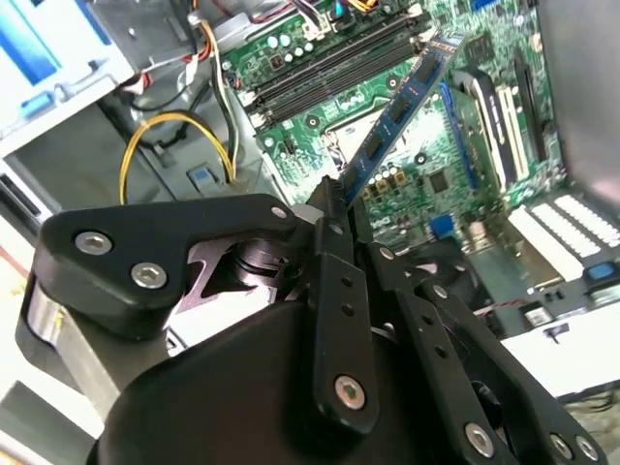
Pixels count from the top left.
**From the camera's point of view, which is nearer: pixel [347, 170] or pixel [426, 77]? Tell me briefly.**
Weighing pixel [347, 170] against pixel [426, 77] for camera distance, the nearer is pixel [426, 77].

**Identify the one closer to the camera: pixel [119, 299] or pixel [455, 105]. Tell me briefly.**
Of pixel [119, 299] and pixel [455, 105], the lower depth value goes to pixel [119, 299].

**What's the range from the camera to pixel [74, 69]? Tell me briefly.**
Pixel [74, 69] is at a depth of 173 millimetres.

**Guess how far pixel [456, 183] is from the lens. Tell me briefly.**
From the lens, pixel [456, 183] is about 367 millimetres away.

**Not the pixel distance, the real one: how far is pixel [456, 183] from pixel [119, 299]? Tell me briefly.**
The Euclidean distance from pixel [456, 183] to pixel [119, 299] measures 351 millimetres.

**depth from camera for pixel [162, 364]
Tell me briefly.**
In camera coordinates, pixel [162, 364] has a depth of 64 millimetres.

